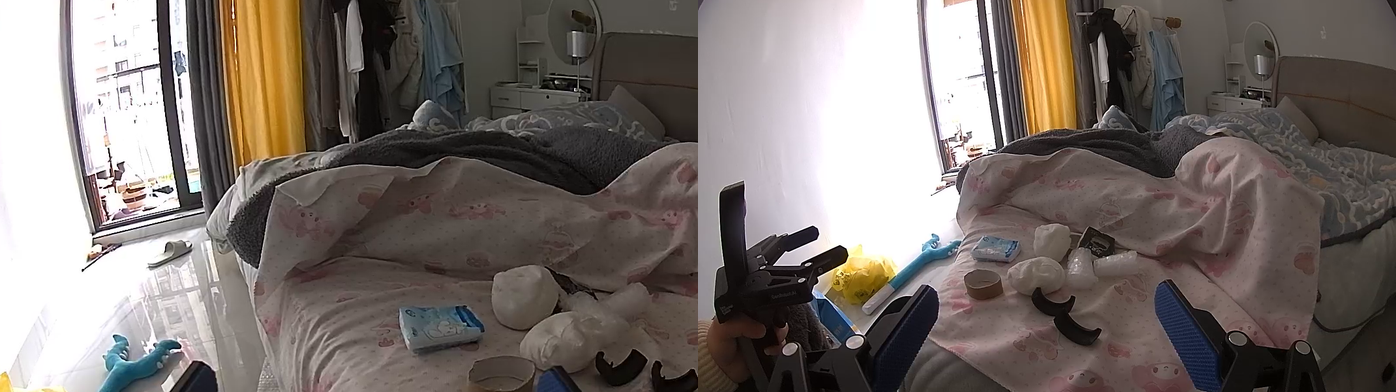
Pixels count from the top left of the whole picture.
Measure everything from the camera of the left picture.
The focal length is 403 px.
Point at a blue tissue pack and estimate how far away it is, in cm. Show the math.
Location: (440, 328)
Edges: (400, 331), (483, 324)
Span in the image = √((483 - 400)² + (331 - 324)²) = 83 px
Real span ≈ 7.8 cm
Distance from the camera = focal length · real span / span in the image = 403 · 7.8 / 83 = 37.9 cm
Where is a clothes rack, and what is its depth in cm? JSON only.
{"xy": [391, 44], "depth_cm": 193.6}
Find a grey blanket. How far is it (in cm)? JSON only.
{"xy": [476, 155], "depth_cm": 59.8}
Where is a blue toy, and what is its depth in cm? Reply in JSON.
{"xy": [129, 377], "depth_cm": 93.2}
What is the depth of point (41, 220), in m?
1.270
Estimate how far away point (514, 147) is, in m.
0.634
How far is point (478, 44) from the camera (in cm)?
239.3
